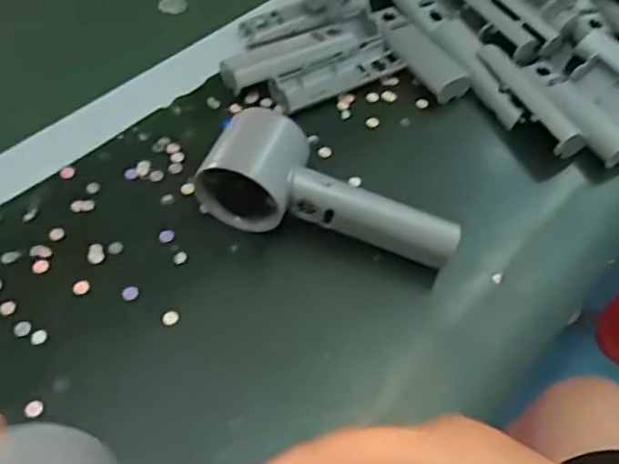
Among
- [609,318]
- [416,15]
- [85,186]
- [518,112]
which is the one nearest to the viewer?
[85,186]

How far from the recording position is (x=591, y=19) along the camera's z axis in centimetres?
51.7

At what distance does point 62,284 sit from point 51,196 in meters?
0.07

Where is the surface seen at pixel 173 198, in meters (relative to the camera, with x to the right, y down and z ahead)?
(-0.089, -0.022, 0.390)

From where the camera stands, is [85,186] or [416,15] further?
[416,15]

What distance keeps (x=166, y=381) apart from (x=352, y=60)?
28.8 centimetres

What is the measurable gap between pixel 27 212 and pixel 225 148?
0.14 meters

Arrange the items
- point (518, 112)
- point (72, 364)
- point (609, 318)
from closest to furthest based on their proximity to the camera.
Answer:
point (72, 364), point (518, 112), point (609, 318)

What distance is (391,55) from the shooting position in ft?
1.57

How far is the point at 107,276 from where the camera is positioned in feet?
1.17

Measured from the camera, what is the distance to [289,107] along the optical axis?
1.418 ft

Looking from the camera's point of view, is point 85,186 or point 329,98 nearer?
point 85,186

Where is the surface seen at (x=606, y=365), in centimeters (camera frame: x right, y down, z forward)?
(61.2, 27.5, 123.2)

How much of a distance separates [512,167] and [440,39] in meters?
0.12

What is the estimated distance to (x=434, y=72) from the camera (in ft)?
1.50

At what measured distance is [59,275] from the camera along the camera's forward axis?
1.164ft

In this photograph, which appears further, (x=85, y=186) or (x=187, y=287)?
(x=85, y=186)

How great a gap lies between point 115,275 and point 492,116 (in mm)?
295

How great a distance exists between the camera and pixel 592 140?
0.43m

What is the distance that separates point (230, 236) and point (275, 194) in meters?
0.05

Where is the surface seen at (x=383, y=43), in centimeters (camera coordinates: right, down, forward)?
(5.9, -15.1, 47.9)

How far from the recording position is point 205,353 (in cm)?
33.2

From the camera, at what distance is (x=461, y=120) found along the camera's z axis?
1.495ft
